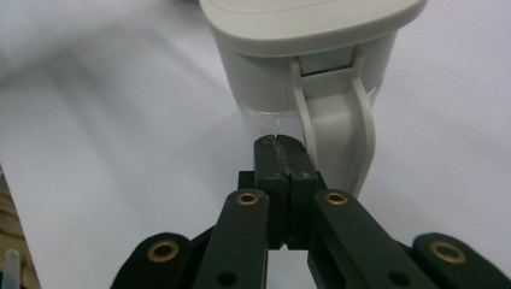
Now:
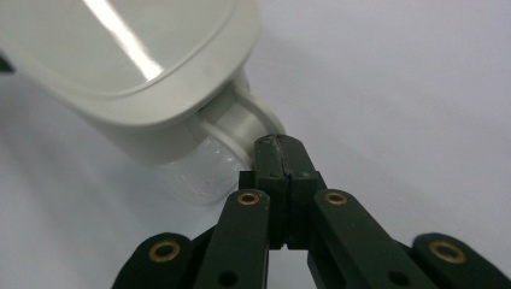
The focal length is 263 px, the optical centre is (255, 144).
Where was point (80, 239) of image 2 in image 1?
[196, 206]
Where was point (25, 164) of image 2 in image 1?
[128, 131]
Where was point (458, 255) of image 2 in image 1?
on the gripper
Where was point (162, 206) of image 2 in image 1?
hidden
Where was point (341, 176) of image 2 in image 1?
[492, 155]
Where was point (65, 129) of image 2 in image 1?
[165, 99]
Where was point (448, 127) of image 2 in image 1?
out of view
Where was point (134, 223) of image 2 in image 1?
hidden
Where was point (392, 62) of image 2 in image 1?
out of view
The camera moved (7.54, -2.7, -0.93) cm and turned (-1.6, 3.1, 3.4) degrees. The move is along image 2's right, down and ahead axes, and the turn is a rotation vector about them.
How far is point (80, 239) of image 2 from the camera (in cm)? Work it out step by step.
In image 1: (196, 206)
Lens distortion: small
Corrected for the turn = (196, 206) rotated by (1.6, -3.1, -3.4) degrees = (185, 203)
Parallax in x = 185 - 80 = 105 px
Pixels from centre = 185 - 255 = -70 px
Depth = (focal length * move right - pixels from centre * move ahead) / parallax = (263 * 7.54 - (-70) * (-0.93)) / 105 = (1983.02 - 65.1) / 105 = 1917.92 / 105 = 18.3 cm
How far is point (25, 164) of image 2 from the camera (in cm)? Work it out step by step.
In image 1: (128, 131)
Lens distortion: small
Corrected for the turn = (128, 131) rotated by (1.6, -3.1, -3.4) degrees = (109, 131)
Parallax in x = 109 - 25 = 84 px
Pixels from centre = 109 - 255 = -146 px
Depth = (focal length * move right - pixels from centre * move ahead) / parallax = (263 * 7.54 - (-146) * (-0.93)) / 84 = (1983.02 - 135.78) / 84 = 1847.24 / 84 = 22.0 cm
